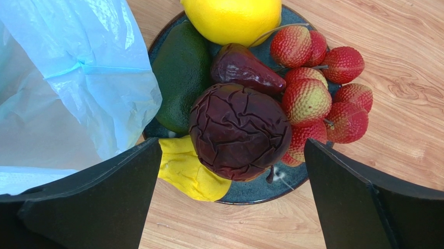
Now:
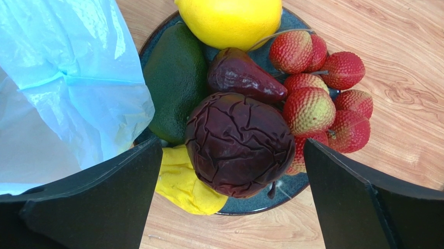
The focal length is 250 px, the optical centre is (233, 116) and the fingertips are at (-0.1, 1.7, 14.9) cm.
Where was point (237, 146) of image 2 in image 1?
[235, 130]
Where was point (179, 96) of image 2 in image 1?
[184, 89]
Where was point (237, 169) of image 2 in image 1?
[235, 152]
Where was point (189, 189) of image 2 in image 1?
[193, 175]
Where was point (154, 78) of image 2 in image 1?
[161, 72]
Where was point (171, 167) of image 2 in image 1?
[177, 155]
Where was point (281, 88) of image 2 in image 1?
[279, 80]
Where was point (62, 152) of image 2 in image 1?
[81, 139]
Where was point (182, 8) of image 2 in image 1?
[187, 7]
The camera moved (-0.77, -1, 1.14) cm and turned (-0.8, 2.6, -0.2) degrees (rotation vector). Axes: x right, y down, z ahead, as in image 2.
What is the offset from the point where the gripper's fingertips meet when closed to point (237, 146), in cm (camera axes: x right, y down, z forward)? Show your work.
Match in image 1: (235, 130)
Lens distortion: small
Without the rotation = (235, 130) rotated by (0.8, -2.6, 0.2) degrees = (224, 126)
Shift in y = 126 − 146 = -20 px
Pixels from centre = 126 − 116 = 10 px
Depth = (focal length × move down − pixels from centre × move ahead) ÷ shift = (250 × (-1) − 10 × 1.14) ÷ (-20) = (-250 − 11.4) ÷ (-20) = -261.4 ÷ (-20) = 13.1 cm
Right of the camera = (x − centre x) × depth ÷ focal length = (237 − 233) × 13.1 ÷ 250 = 0.2 cm
Down from the camera = (y − centre y) × depth ÷ focal length = (146 − 116) × 13.1 ÷ 250 = 1.6 cm
From the fingertips = (right, down, depth) − fingertips = (0.2, 1.6, 13.1) − (-0.1, 1.7, 14.9) = (0.3, -0.1, -1.8) cm
Would closing now pinch that exact spot? maybe
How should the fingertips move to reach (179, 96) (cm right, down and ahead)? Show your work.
Match in image 1: (184, 89)
Lens distortion: small
Without the rotation = (184, 89) rotated by (0.8, -2.6, 0.2) degrees = (172, 85)
Shift in y = 85 − 96 = -11 px
Pixels from centre = 85 − 116 = -31 px
Depth = (focal length × move down − pixels from centre × move ahead) ÷ shift = (250 × (-1) − (-31) × 1.14) ÷ (-11) = (-250 − (-35.34)) ÷ (-11) = -214.66 ÷ (-11) = 19.5 cm
Right of the camera = (x − centre x) × depth ÷ focal length = (179 − 233) × 19.5 ÷ 250 = -4.2 cm
Down from the camera = (y − centre y) × depth ÷ focal length = (96 − 116) × 19.5 ÷ 250 = -1.6 cm
From the fingertips = (right, down, depth) − fingertips = (-4.2, -1.6, 19.5) − (-0.1, 1.7, 14.9) = (-4.1, -3.3, 4.6) cm
Would closing now pinch that exact spot? no
